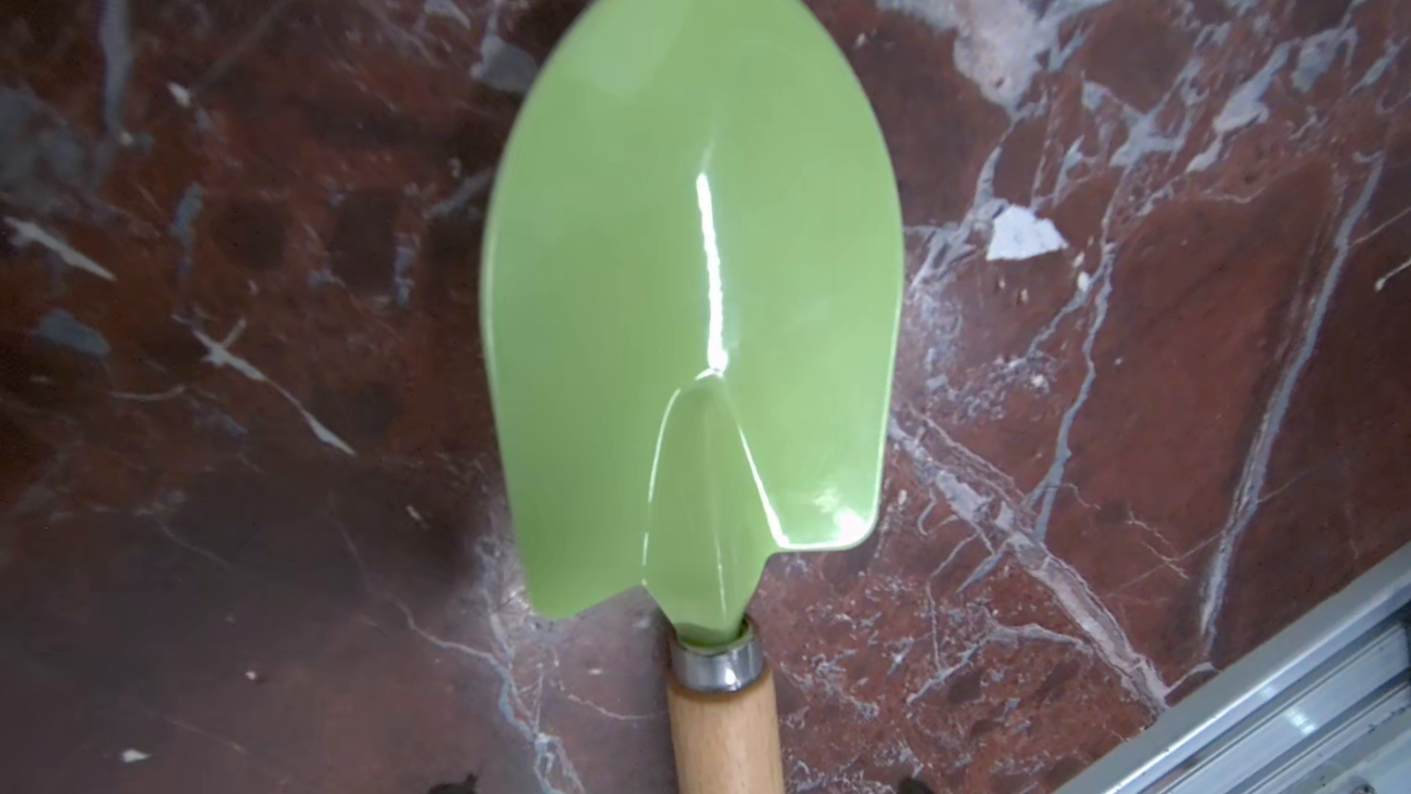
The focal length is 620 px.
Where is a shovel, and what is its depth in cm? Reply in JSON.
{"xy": [692, 282], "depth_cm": 9.9}
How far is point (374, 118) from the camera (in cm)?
9.0
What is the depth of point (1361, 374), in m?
0.15
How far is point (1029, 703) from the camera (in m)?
0.17
